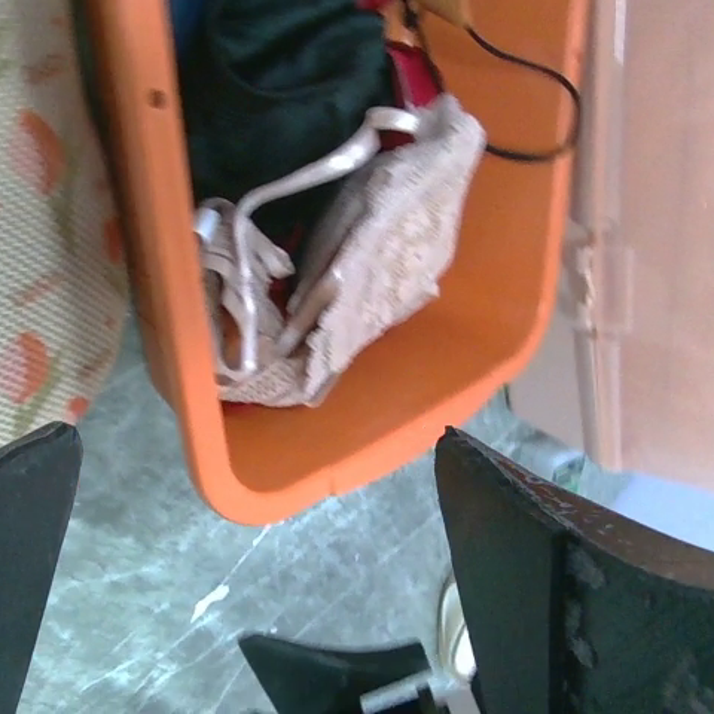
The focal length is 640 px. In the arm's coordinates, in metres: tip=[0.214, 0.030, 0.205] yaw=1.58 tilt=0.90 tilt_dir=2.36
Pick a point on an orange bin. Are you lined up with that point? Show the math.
Orange bin: pixel (271, 457)
Where the gripper would land if lowered vertically: (21, 319)
Gap right in the image: about 0.101 m
Gap up in the image: about -0.078 m
Image right, in the arm's axes = (cos(yaw), sin(yaw)) = (cos(1.58), sin(1.58)) = (-0.009, 1.000)
Image up, in the arm's axes = (-sin(yaw), cos(yaw)) = (-1.000, -0.009)
Move = gap right * image right + gap up * image up = 0.101 * (-0.009, 1.000) + (-0.078) * (-1.000, -0.009) = (0.077, 0.102) m
Goal = tip + move = (0.214, 0.030) + (0.077, 0.102) = (0.291, 0.132) m
Length of the move = sqrt(0.077^2 + 0.102^2) = 0.128 m
Lined up (within 0.02 m)? 0.128 >= 0.02, so no
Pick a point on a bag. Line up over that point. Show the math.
Bag: pixel (341, 305)
Where the gripper would land if lowered vertically: (21, 319)
Gap right in the image: about 0.120 m
Gap up in the image: about 0.000 m
Image right, in the arm's axes = (cos(yaw), sin(yaw)) = (cos(1.58), sin(1.58)) = (-0.009, 1.000)
Image up, in the arm's axes = (-sin(yaw), cos(yaw)) = (-1.000, -0.009)
Move = gap right * image right + gap up * image up = 0.120 * (-0.009, 1.000) + 0.000 * (-1.000, -0.009) = (-0.001, 0.120) m
Goal = tip + move = (0.214, 0.030) + (-0.001, 0.120) = (0.213, 0.150) m
Length of the move = sqrt((-0.001)^2 + 0.120^2) = 0.120 m
Already lined up (within 0.02 m)? 0.120 >= 0.02, so no
